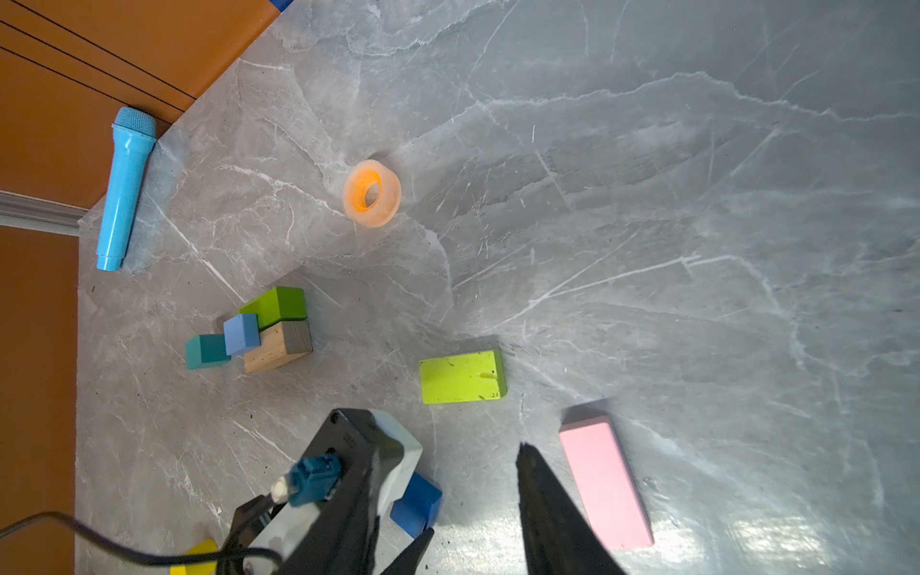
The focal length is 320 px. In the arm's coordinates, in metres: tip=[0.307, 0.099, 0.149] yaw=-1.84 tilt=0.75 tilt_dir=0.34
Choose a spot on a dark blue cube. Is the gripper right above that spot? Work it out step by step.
Dark blue cube: at (416, 502)
Where the gripper would land: (543, 384)
Error right in the picture ≈ -0.090 m
Error up in the picture ≈ -0.082 m
Picture right, in the arm's axes = (cos(yaw), sin(yaw)) = (cos(-1.84), sin(-1.84)) = (-0.266, -0.964)
Picture up, in the arm's axes = (-sin(yaw), cos(yaw)) = (0.964, -0.266)
Move = error right * picture right + error up * picture up = -0.090 * (-0.266, -0.964) + (-0.082) * (0.964, -0.266) = (-0.055, 0.109) m
New position = tip + move = (0.307, 0.099) + (-0.055, 0.109) = (0.252, 0.208) m
Length of the move = sqrt((-0.055)^2 + 0.109^2) = 0.122 m
Lined up (within 0.02 m)? 0.122 >= 0.02, so no
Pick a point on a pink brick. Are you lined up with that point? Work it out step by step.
Pink brick: at (605, 488)
Where the gripper would land: (543, 384)
Error right in the picture ≈ 0.035 m
Error up in the picture ≈ -0.048 m
Picture right, in the arm's axes = (cos(yaw), sin(yaw)) = (cos(-1.84), sin(-1.84)) = (-0.266, -0.964)
Picture up, in the arm's axes = (-sin(yaw), cos(yaw)) = (0.964, -0.266)
Move = error right * picture right + error up * picture up = 0.035 * (-0.266, -0.964) + (-0.048) * (0.964, -0.266) = (-0.056, -0.021) m
New position = tip + move = (0.307, 0.099) + (-0.056, -0.021) = (0.251, 0.078) m
Length of the move = sqrt((-0.056)^2 + (-0.021)^2) = 0.060 m
Lined up (within 0.02 m)? 0.060 >= 0.02, so no
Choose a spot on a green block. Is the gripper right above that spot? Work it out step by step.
Green block: at (276, 303)
Where the gripper would land: (543, 384)
Error right in the picture ≈ -0.232 m
Error up in the picture ≈ 0.055 m
Picture right, in the arm's axes = (cos(yaw), sin(yaw)) = (cos(-1.84), sin(-1.84)) = (-0.266, -0.964)
Picture up, in the arm's axes = (-sin(yaw), cos(yaw)) = (0.964, -0.266)
Move = error right * picture right + error up * picture up = -0.232 * (-0.266, -0.964) + 0.055 * (0.964, -0.266) = (0.115, 0.209) m
New position = tip + move = (0.307, 0.099) + (0.115, 0.209) = (0.422, 0.308) m
Length of the move = sqrt(0.115^2 + 0.209^2) = 0.239 m
Lined up (within 0.02 m)? 0.239 >= 0.02, so no
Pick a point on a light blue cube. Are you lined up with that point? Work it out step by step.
Light blue cube: at (241, 333)
Where the gripper would land: (543, 384)
Error right in the picture ≈ -0.256 m
Error up in the picture ≈ 0.030 m
Picture right, in the arm's axes = (cos(yaw), sin(yaw)) = (cos(-1.84), sin(-1.84)) = (-0.266, -0.964)
Picture up, in the arm's axes = (-sin(yaw), cos(yaw)) = (0.964, -0.266)
Move = error right * picture right + error up * picture up = -0.256 * (-0.266, -0.964) + 0.030 * (0.964, -0.266) = (0.097, 0.239) m
New position = tip + move = (0.307, 0.099) + (0.097, 0.239) = (0.404, 0.338) m
Length of the move = sqrt(0.097^2 + 0.239^2) = 0.258 m
Lined up (within 0.02 m)? 0.258 >= 0.02, so no
